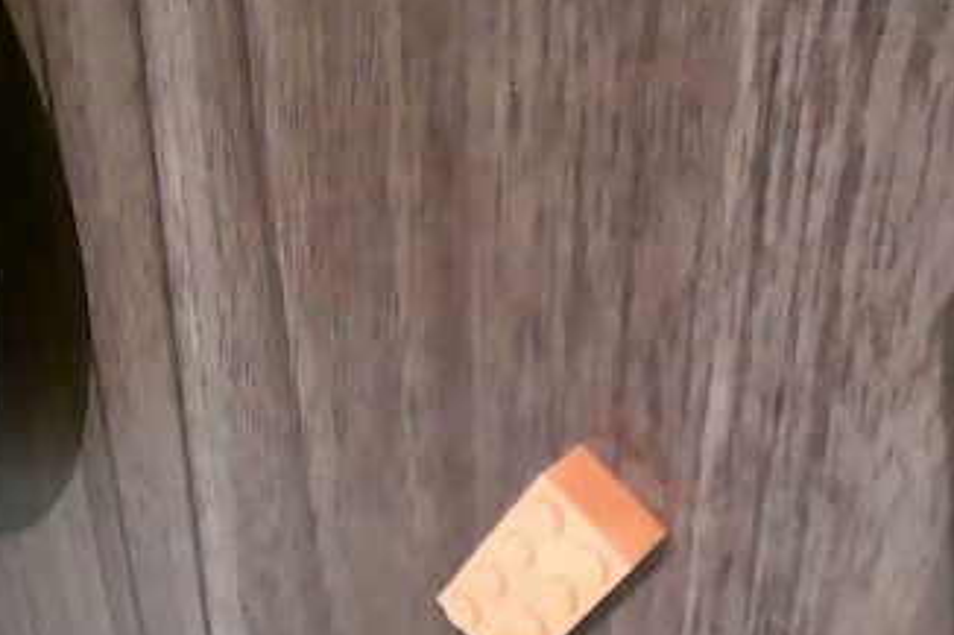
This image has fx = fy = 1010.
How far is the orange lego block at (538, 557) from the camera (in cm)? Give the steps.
True span ≈ 1.6 cm
Opposite edges: (503, 522), (590, 609)
Apparent span = √((590 − 503)² + (609 − 522)²) = 123 px
Depth = focal length × true span / apparent span = 1010 × 1.6 / 123 = 13.1 cm
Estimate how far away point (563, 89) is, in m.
0.12
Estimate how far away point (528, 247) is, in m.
0.13
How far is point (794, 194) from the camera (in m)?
0.11
